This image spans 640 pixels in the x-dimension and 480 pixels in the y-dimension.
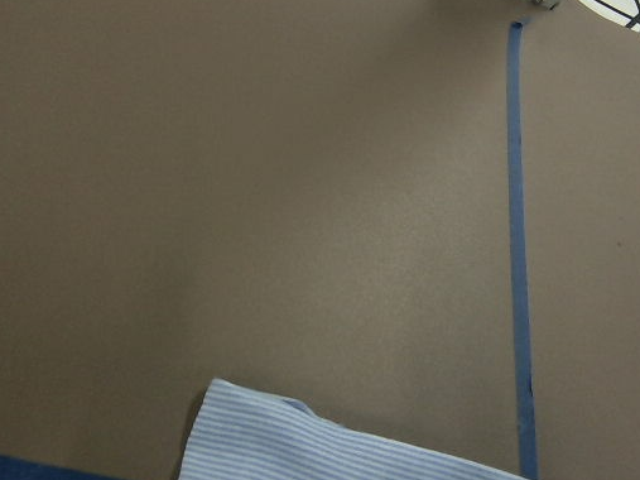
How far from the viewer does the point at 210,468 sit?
231 mm

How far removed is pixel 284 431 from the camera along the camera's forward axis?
0.792 ft

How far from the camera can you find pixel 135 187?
27.5cm

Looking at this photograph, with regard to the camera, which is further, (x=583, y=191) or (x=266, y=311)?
(x=583, y=191)

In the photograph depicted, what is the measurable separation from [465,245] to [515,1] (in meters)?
0.22

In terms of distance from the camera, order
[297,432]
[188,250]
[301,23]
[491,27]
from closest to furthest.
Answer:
1. [297,432]
2. [188,250]
3. [301,23]
4. [491,27]

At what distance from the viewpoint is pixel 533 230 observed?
0.35 meters

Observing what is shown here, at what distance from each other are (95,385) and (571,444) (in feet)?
0.74

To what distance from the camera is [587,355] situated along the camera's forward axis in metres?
0.32

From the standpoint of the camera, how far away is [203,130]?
301 mm

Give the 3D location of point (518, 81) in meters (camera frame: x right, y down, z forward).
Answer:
(0.136, -0.109, 0.402)

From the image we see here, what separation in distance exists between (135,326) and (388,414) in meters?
0.12

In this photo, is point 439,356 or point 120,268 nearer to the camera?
point 120,268

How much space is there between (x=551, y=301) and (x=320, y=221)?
0.14 meters

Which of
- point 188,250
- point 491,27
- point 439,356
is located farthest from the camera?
point 491,27

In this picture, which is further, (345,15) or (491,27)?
(491,27)

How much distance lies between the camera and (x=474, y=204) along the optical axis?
13.38 inches

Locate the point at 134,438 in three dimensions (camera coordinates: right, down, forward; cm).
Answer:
(-7.2, 7.7, 22.9)

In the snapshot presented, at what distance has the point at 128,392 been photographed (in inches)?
9.28

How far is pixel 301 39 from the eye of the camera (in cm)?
35.1

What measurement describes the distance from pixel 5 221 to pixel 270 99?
14.8cm

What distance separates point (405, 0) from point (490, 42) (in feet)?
0.22

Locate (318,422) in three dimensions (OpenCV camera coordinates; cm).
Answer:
(-0.1, 7.7, 25.0)
